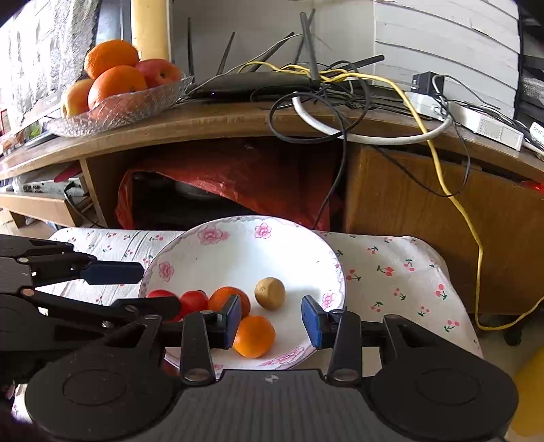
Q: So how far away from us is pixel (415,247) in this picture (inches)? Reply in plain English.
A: Pixel (415,247) sits 10.4 inches from the camera.
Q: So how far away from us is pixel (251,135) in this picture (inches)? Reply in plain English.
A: Pixel (251,135) sits 9.8 inches from the camera.
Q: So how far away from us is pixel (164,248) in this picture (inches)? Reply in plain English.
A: Pixel (164,248) sits 9.5 inches from the camera.
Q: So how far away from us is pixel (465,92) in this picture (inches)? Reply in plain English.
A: Pixel (465,92) sits 14.8 inches from the camera.
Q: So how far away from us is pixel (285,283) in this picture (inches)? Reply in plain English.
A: Pixel (285,283) sits 9.4 inches from the camera.
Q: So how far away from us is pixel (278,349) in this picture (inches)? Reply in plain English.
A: Pixel (278,349) sits 7.1 inches from the camera.
